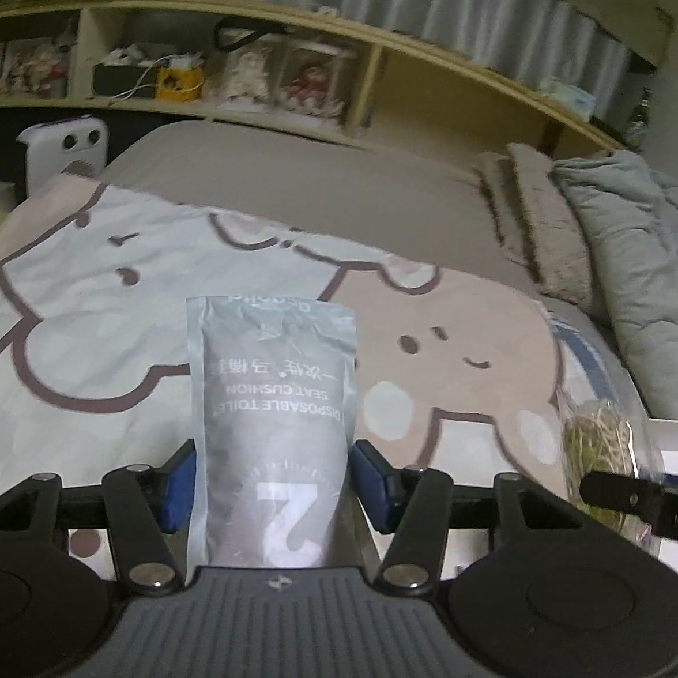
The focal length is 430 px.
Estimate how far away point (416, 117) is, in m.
1.087
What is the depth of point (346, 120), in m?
0.951
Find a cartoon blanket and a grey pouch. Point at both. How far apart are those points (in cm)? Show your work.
Cartoon blanket: at (60, 344), depth ≈ 30.5 cm
Grey pouch: at (273, 419), depth ≈ 13.7 cm
Difference in the image plane ≈ 17.0 cm
Depth difference = 30.5 − 13.7 = 16.8 cm
Total distance = √(difference in the image plane² + depth difference²) = √(17.0² + 16.8²) = 23.9 cm
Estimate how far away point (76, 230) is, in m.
0.416
